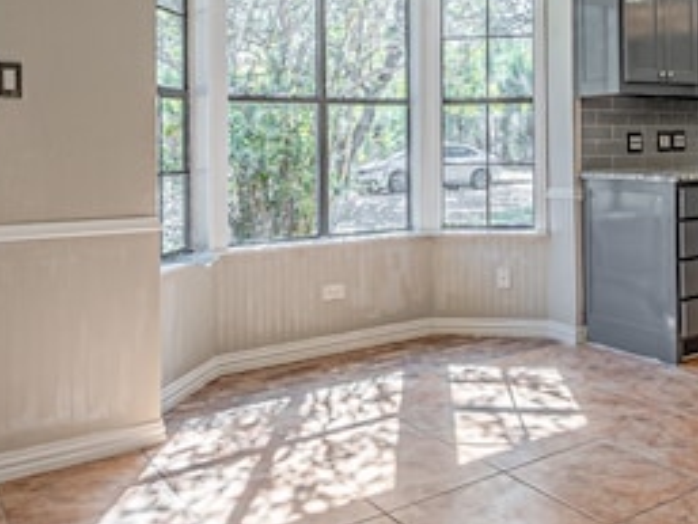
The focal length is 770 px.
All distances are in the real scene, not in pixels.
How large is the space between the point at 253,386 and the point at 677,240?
2.18 meters

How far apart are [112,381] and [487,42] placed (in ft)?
8.87

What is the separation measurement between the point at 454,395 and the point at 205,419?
107 cm

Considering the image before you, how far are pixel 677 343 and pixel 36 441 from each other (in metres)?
2.84

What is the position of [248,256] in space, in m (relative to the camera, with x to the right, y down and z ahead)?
(-0.49, -0.05, 4.08)

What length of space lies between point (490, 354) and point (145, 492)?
1998 millimetres

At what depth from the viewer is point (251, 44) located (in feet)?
13.2

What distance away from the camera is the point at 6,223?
2829 millimetres

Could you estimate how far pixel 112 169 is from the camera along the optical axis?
2984 mm

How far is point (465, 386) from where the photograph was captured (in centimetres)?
364

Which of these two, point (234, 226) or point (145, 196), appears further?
point (234, 226)

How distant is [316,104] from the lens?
4245mm

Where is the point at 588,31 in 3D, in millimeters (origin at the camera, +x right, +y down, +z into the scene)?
(1331, -1281, 4022)

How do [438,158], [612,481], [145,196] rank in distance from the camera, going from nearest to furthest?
[612,481], [145,196], [438,158]

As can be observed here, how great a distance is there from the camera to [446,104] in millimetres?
4431

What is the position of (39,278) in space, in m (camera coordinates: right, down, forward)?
(-1.07, 0.03, 2.91)

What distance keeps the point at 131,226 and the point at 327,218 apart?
1.52 meters

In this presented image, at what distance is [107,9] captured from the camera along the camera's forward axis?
2879 millimetres

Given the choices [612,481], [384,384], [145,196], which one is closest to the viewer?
[612,481]

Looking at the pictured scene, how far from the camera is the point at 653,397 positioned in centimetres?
336

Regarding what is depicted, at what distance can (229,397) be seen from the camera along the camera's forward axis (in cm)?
369

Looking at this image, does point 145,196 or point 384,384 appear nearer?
point 145,196

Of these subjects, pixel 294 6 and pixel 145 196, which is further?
pixel 294 6
